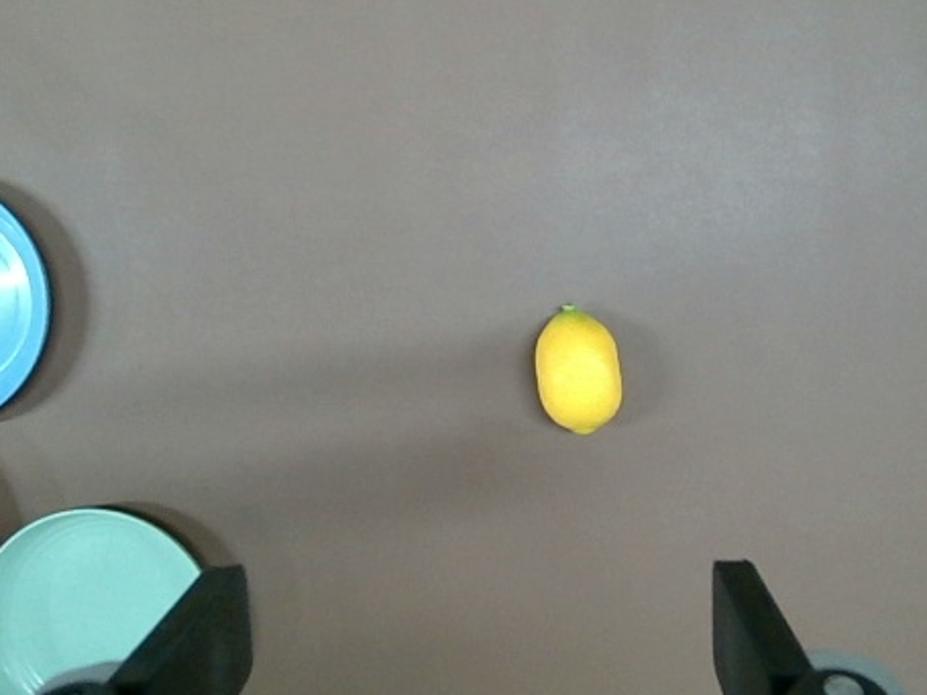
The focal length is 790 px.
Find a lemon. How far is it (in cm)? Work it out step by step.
Pixel: (577, 359)
Endpoints: (578, 310), (578, 433)
Size in pixels = 433 - 310 = 123 px
Physical size ≈ 8.7 cm
Distance from the camera = focal length * physical size / size in pixels = 790 * 8.7 / 123 = 55.9 cm
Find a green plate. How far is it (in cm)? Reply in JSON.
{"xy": [78, 587], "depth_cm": 62.6}
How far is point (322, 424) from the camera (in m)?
0.61
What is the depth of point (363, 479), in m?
0.62
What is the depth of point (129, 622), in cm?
62.5
